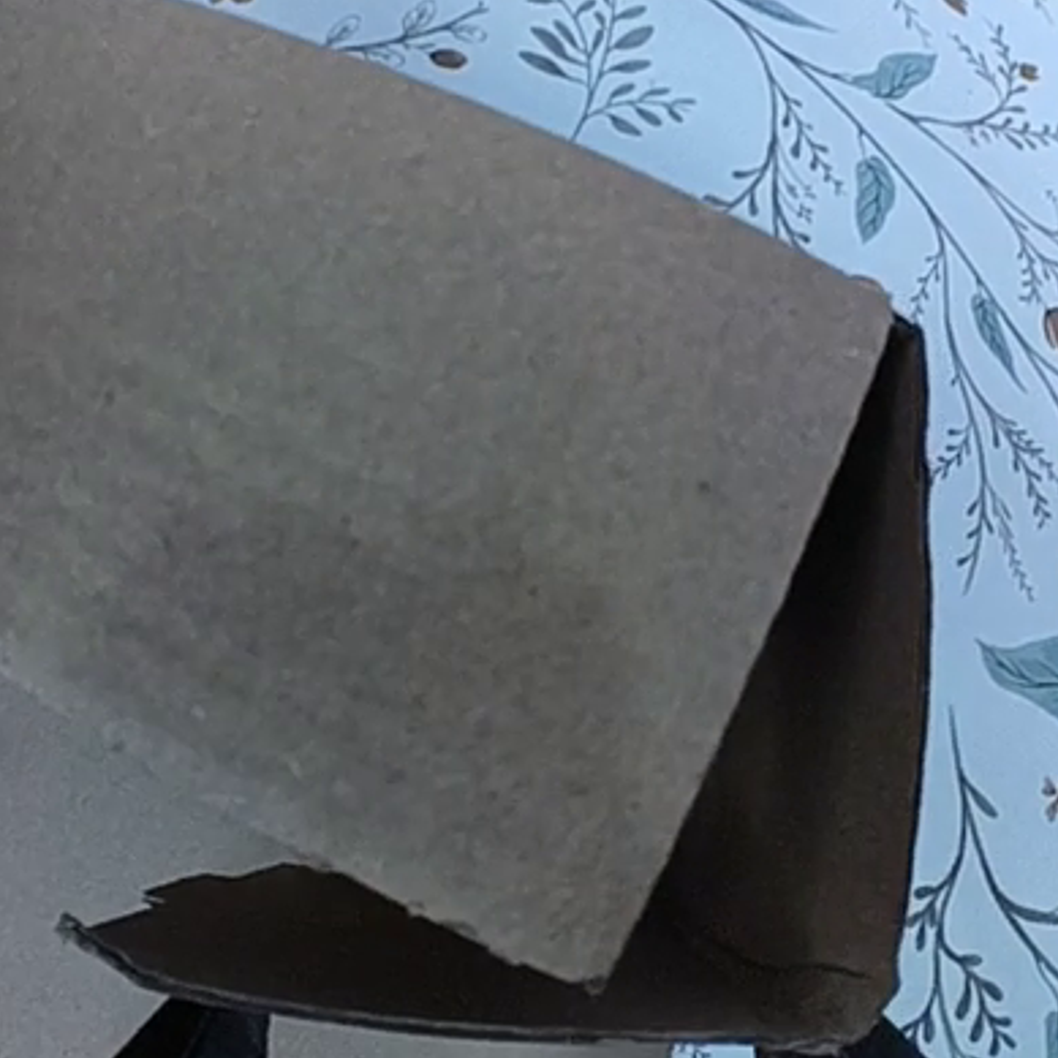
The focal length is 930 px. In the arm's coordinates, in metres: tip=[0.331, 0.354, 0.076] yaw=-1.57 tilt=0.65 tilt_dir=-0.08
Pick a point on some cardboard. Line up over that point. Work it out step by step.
Cardboard: pixel (352, 441)
Spot straight below the gripper: (488, 876)
Error right in the picture ≈ -0.012 m
Error up in the picture ≈ 0.049 m
Picture right, in the arm's axes = (cos(yaw), sin(yaw)) = (cos(-1.57), sin(-1.57)) = (0.001, -1.000)
Picture up, in the arm's axes = (-sin(yaw), cos(yaw)) = (1.000, 0.001)
Move = error right × picture right + error up × picture up = -0.012 × (0.001, -1.000) + 0.049 × (1.000, 0.001) = (0.049, 0.012) m
Target = tip + move = (0.331, 0.354) + (0.049, 0.012) = (0.380, 0.366) m
Length of the move = √(0.049² + 0.012²) = 0.050 m
Lined up to begin with (within 0.02 m)? 0.050 ≥ 0.02, so no
